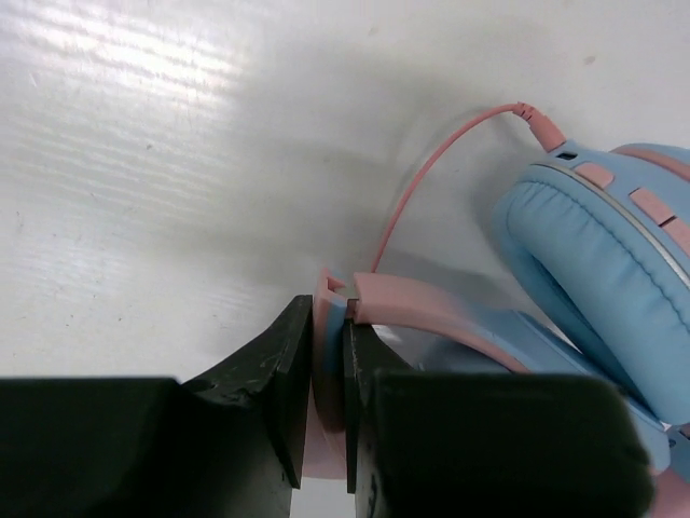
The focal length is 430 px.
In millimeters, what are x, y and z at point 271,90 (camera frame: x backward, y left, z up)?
(-154, 27, 63)

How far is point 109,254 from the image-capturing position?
0.17 m

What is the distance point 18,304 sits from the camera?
16.6 centimetres

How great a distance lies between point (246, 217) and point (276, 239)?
0.049 feet

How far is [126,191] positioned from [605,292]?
16.0cm

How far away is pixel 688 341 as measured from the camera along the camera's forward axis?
95mm

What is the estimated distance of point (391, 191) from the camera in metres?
0.17

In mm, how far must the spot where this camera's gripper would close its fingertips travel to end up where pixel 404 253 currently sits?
52

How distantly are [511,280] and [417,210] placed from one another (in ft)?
0.19

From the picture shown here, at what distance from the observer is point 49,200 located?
0.508 feet

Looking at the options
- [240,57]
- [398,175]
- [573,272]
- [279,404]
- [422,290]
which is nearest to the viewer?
[279,404]

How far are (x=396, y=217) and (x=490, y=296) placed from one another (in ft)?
0.20

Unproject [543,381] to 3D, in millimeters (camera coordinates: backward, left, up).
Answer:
(-34, -16, -9)

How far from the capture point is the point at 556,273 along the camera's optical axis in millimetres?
111

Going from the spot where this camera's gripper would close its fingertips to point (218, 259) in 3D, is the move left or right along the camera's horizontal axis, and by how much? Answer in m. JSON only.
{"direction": "left", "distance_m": 0.046}

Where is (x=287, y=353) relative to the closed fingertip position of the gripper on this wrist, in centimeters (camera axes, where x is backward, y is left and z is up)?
(5.4, 0.7, -0.4)

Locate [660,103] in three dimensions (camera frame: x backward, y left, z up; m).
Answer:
(-0.179, -0.135, 0.069)

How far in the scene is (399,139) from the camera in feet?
0.55

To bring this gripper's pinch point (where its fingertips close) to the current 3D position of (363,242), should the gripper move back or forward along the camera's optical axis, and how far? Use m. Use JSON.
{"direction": "forward", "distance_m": 0.031}

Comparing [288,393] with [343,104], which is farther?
[343,104]

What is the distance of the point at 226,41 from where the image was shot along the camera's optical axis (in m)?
0.15

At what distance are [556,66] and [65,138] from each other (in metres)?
0.19

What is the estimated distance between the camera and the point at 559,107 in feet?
0.57

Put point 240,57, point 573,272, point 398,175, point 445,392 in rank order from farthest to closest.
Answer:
point 398,175 > point 240,57 > point 573,272 > point 445,392

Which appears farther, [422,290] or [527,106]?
[527,106]

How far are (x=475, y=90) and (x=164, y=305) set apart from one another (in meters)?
0.15

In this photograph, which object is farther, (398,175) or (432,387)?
(398,175)
